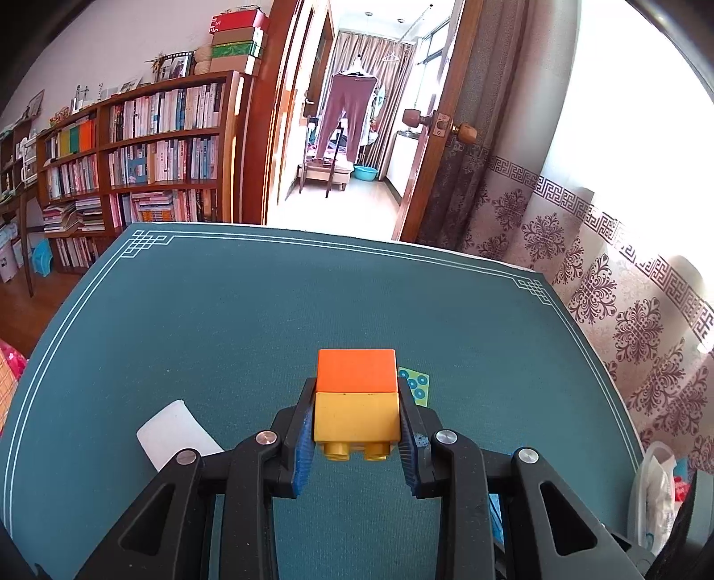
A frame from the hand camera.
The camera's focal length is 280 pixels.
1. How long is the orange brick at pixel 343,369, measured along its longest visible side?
0.031 metres
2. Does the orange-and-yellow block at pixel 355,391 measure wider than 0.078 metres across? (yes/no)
No
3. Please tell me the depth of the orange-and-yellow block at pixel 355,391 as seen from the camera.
0.101 metres
